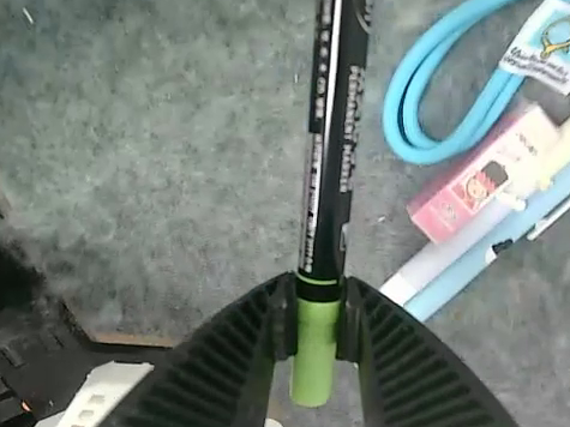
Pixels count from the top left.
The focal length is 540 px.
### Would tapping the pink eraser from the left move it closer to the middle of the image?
no

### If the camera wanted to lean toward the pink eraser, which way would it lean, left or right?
right

